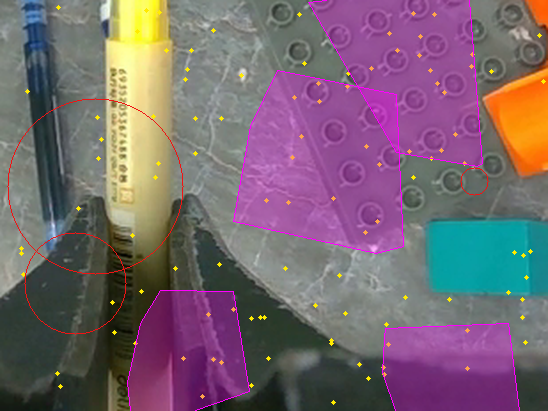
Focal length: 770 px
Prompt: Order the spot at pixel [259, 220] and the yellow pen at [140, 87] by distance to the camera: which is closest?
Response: yellow pen at [140, 87]

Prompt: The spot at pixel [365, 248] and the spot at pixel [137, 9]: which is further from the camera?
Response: spot at pixel [365, 248]

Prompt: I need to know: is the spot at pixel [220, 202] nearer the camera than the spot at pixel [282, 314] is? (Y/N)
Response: N

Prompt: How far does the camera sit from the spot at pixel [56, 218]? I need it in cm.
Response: 26.8

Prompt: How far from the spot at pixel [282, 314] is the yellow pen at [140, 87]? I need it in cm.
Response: 4.6

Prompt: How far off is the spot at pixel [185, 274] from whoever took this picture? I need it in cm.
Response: 10.5

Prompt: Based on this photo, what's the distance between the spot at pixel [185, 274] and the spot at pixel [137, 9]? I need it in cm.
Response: 4.2

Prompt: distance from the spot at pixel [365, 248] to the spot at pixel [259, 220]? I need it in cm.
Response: 4.0

